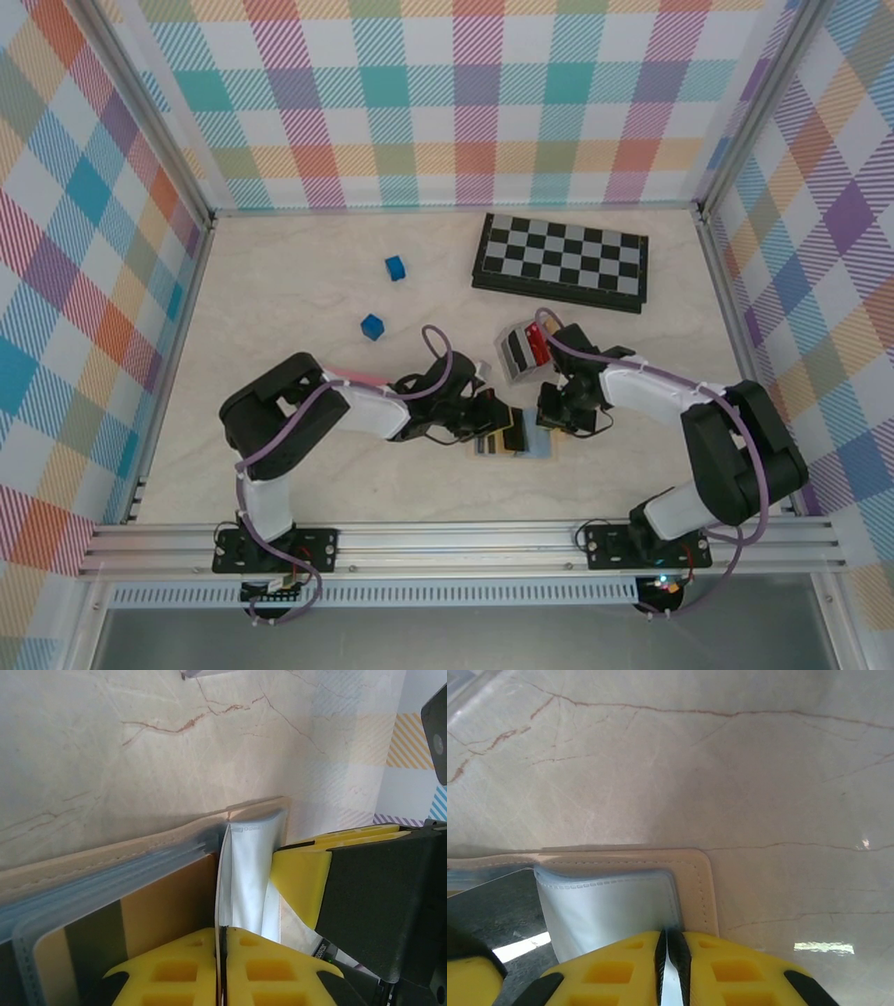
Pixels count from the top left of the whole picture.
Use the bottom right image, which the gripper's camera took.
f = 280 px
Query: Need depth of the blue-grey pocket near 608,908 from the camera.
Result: 92 mm
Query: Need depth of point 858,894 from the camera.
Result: 71 mm
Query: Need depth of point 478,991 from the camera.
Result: 95 mm
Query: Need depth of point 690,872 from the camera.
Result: 81 mm
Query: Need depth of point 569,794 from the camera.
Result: 81 mm
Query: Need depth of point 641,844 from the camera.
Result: 82 mm
